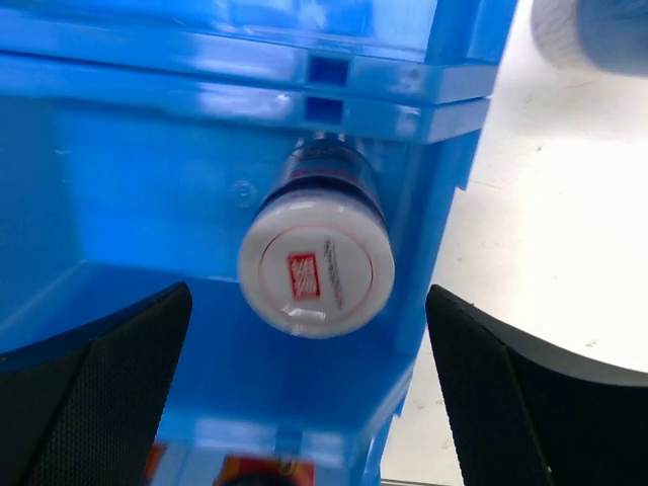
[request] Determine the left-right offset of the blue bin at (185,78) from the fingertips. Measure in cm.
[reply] left by 3.3 cm
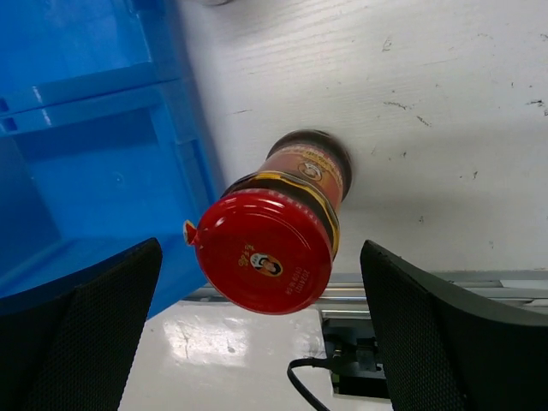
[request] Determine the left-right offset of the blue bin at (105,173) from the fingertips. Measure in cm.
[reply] left by 16.1 cm
